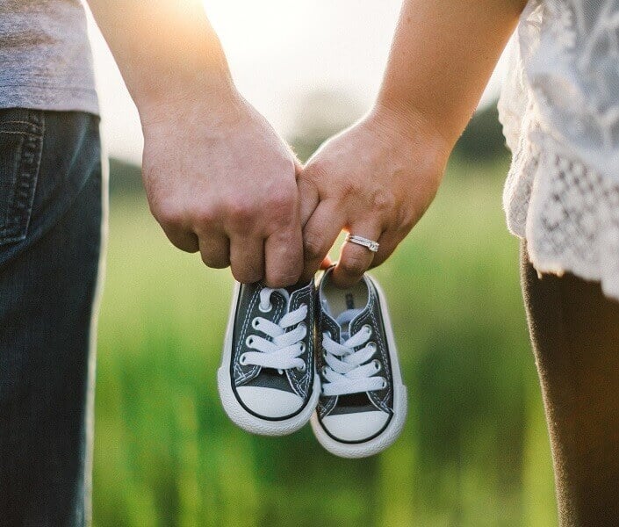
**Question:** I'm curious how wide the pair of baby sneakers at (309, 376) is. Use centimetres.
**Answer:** 11.1 centimetres

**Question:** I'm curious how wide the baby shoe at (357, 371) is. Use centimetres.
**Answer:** 4.8 centimetres

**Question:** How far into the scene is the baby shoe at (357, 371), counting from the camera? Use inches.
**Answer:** 25.0 inches

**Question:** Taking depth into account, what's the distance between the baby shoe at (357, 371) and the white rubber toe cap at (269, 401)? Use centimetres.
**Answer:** 6.7 centimetres

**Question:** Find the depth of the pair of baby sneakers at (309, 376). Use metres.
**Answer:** 0.619 metres

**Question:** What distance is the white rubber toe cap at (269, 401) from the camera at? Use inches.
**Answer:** 23.5 inches

